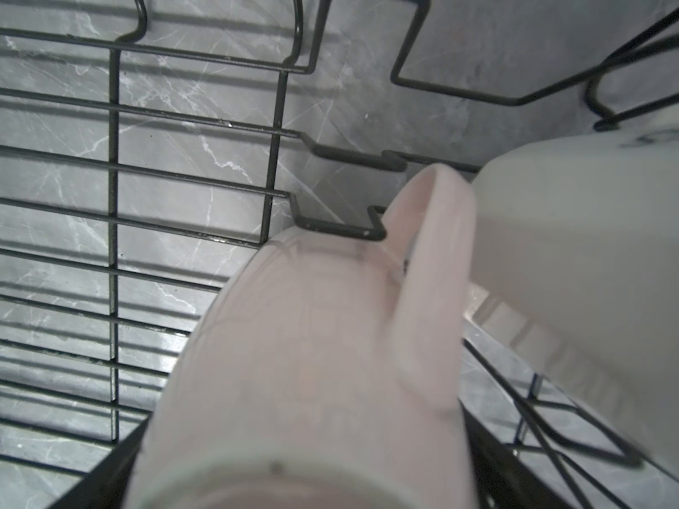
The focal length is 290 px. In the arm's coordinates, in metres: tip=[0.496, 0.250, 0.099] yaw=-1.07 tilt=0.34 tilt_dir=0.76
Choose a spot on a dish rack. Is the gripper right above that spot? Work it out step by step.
Dish rack: pixel (510, 486)
Going straight down, the gripper lands at: (315, 316)
Gap right in the image ≈ 0.047 m
Gap up in the image ≈ 0.006 m, after correcting for the viewing angle (in raw pixels, the point is below the landing spot)
Image right, in the arm's axes = (cos(yaw), sin(yaw)) = (cos(-1.07), sin(-1.07)) = (0.480, -0.877)
Image up, in the arm's axes = (-sin(yaw), cos(yaw)) = (0.877, 0.480)
Move = gap right · image right + gap up · image up = 0.047 · (0.480, -0.877) + 0.006 · (0.877, 0.480) = (0.028, -0.038) m
New position = tip + move = (0.496, 0.250) + (0.028, -0.038) = (0.524, 0.212) m
Distance to move = √(0.028² + (-0.038)²) = 0.047 m
Lined up (within 0.02 m)? 0.047 ≥ 0.02, so no
